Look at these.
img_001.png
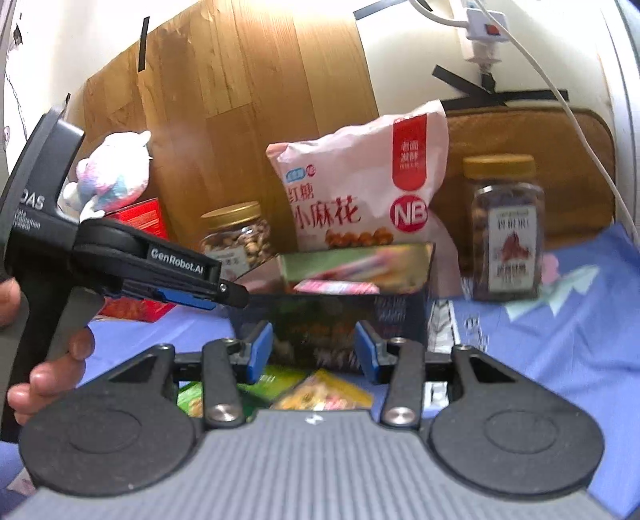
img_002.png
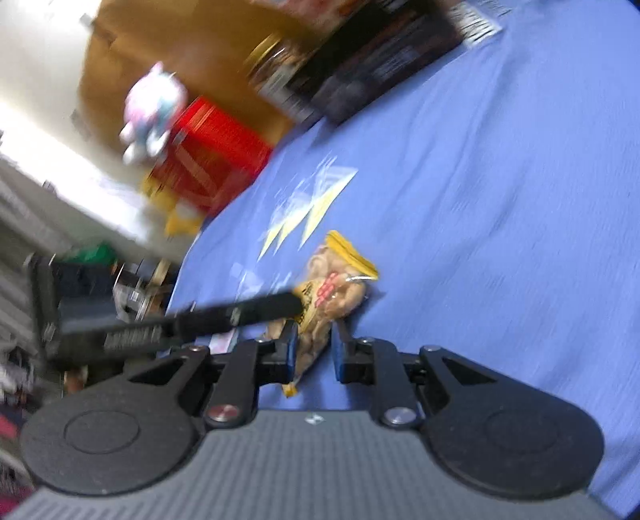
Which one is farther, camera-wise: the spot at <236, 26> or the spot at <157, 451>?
the spot at <236, 26>
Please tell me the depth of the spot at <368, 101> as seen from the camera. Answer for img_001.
36.8 centimetres
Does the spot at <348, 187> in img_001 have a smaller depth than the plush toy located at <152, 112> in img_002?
yes
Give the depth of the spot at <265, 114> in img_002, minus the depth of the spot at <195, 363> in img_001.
48.1 centimetres
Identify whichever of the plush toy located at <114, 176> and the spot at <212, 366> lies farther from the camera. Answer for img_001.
the plush toy located at <114, 176>
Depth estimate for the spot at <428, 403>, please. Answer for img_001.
19.7 centimetres
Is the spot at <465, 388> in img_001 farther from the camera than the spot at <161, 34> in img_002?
no
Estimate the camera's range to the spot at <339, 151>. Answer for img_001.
33.8 centimetres
